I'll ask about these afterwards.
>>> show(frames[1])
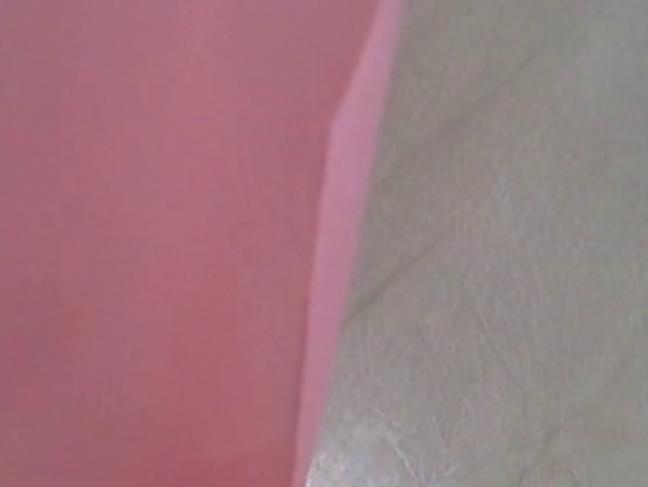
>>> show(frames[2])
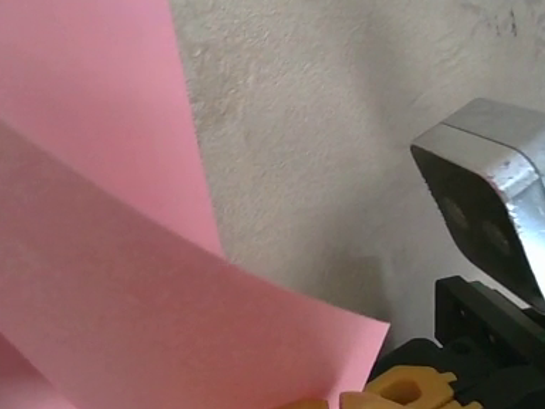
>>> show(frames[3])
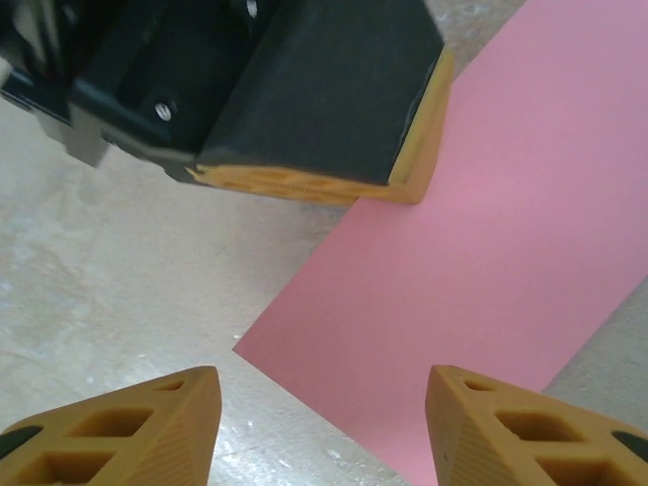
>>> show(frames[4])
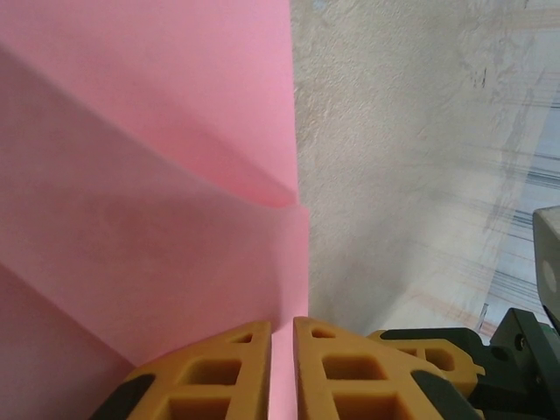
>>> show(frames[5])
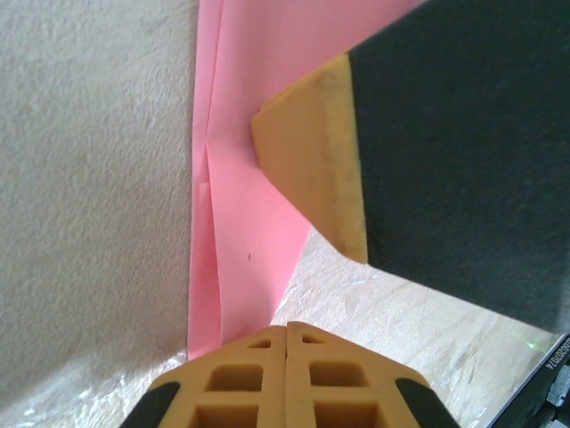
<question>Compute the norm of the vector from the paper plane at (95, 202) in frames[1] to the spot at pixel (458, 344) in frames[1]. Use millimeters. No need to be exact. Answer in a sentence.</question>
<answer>The 3D distance between the paper plane at (95, 202) in frames[1] and the spot at pixel (458, 344) in frames[1] comes to 67mm.</answer>
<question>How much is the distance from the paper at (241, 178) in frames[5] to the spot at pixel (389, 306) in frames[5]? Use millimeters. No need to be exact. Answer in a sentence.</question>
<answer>The real-world distance between the paper at (241, 178) in frames[5] and the spot at pixel (389, 306) in frames[5] is approximately 93mm.</answer>
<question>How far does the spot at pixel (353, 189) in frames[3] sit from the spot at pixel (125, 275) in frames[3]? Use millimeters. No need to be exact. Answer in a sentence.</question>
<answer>The distance from the spot at pixel (125, 275) in frames[3] to the spot at pixel (353, 189) in frames[3] is 137mm.</answer>
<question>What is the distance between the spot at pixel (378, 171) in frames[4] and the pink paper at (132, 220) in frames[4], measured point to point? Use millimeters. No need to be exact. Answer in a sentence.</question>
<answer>The distance of the spot at pixel (378, 171) in frames[4] from the pink paper at (132, 220) in frames[4] is about 99mm.</answer>
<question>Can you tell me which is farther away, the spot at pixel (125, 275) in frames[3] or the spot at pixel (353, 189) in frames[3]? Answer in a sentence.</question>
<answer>Out of the spot at pixel (125, 275) in frames[3] and the spot at pixel (353, 189) in frames[3], the one further from the camera is the spot at pixel (125, 275) in frames[3].</answer>
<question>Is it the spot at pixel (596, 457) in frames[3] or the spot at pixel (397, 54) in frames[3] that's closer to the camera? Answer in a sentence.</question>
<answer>Between the spot at pixel (596, 457) in frames[3] and the spot at pixel (397, 54) in frames[3], the one closer to the camera is the spot at pixel (596, 457) in frames[3].</answer>
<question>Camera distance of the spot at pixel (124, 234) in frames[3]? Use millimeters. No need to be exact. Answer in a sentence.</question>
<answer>Seen from the camera, the spot at pixel (124, 234) in frames[3] lies at a depth of 184mm.</answer>
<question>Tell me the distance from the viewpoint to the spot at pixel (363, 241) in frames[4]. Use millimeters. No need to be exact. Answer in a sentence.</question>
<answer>The spot at pixel (363, 241) in frames[4] lies at roughly 141mm from the camera.</answer>
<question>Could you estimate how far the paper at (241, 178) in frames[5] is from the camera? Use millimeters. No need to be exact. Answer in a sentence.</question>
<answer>Relative to the camera, the paper at (241, 178) in frames[5] sits at a depth of 86mm.</answer>
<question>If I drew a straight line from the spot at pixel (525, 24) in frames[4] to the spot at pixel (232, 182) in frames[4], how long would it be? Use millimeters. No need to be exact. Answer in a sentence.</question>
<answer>The 3D distance between the spot at pixel (525, 24) in frames[4] and the spot at pixel (232, 182) in frames[4] comes to 268mm.</answer>
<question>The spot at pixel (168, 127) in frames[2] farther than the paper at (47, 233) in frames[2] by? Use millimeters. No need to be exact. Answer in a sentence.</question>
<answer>Relative to the paper at (47, 233) in frames[2], the spot at pixel (168, 127) in frames[2] is further back by 33mm.</answer>
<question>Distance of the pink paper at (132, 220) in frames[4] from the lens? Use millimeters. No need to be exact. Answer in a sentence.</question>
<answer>The camera sees the pink paper at (132, 220) in frames[4] at a depth of 58mm.</answer>
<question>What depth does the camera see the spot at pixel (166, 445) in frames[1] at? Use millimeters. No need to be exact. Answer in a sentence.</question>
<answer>The z-distance from the camera to the spot at pixel (166, 445) in frames[1] is 121mm.</answer>
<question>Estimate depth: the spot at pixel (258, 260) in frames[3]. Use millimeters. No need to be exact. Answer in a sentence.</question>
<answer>The spot at pixel (258, 260) in frames[3] sits 171mm from the camera.</answer>
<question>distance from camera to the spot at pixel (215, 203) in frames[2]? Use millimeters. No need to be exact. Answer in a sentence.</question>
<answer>The picture puts the spot at pixel (215, 203) in frames[2] at a depth of 123mm.</answer>
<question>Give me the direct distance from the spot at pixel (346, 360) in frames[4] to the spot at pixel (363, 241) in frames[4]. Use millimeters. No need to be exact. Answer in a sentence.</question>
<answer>In the real scene, the spot at pixel (346, 360) in frames[4] and the spot at pixel (363, 241) in frames[4] are separated by 75mm, point to point.</answer>
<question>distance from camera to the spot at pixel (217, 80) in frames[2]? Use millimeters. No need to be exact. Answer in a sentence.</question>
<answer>Seen from the camera, the spot at pixel (217, 80) in frames[2] lies at a depth of 119mm.</answer>
